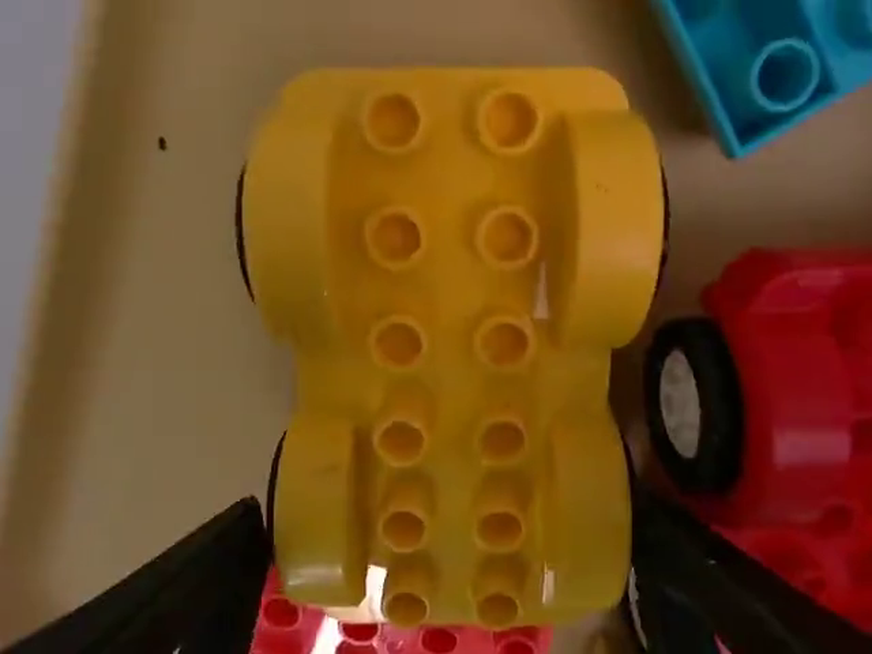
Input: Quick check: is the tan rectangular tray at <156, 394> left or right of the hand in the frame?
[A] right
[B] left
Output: B
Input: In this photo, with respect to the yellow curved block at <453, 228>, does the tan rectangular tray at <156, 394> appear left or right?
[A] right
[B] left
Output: B
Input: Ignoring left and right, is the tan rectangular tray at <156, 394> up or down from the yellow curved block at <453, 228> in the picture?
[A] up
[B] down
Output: B
